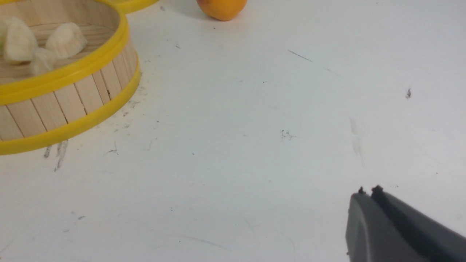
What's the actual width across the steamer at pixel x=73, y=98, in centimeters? 1.7 centimeters
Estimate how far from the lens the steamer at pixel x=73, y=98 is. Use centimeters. 30.2 centimeters
